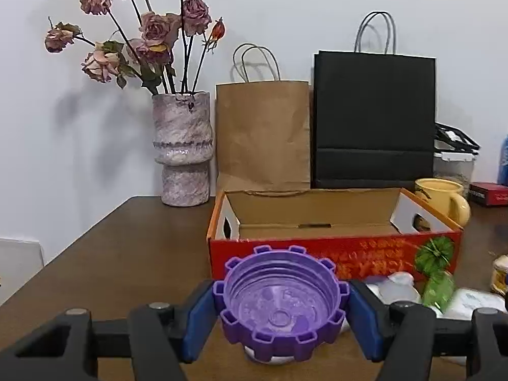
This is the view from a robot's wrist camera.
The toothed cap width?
5 centimeters
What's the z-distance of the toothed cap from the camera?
15 centimeters
